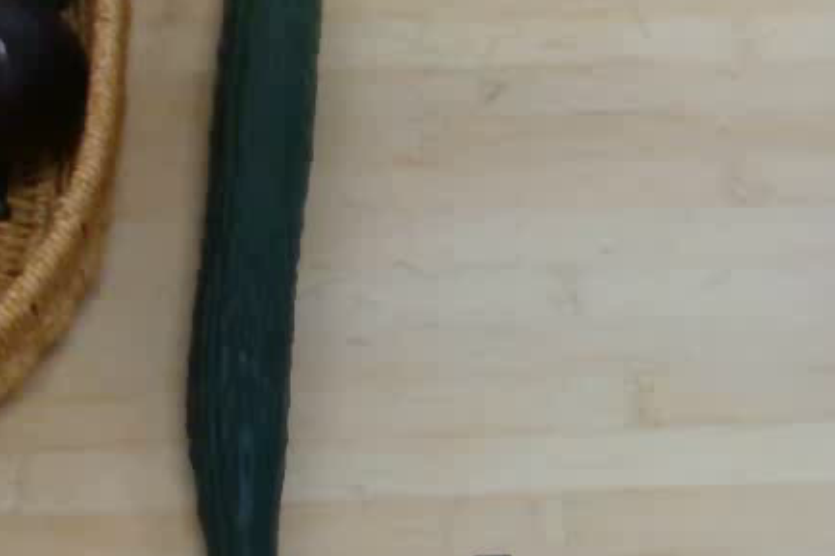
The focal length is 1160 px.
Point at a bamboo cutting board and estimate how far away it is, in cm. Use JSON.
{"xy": [635, 314], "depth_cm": 45.5}
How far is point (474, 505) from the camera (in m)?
0.42
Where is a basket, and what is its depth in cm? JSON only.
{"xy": [49, 251], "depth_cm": 37.9}
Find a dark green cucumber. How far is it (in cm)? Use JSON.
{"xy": [272, 29], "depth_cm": 46.0}
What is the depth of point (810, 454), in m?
0.43
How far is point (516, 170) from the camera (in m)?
0.48
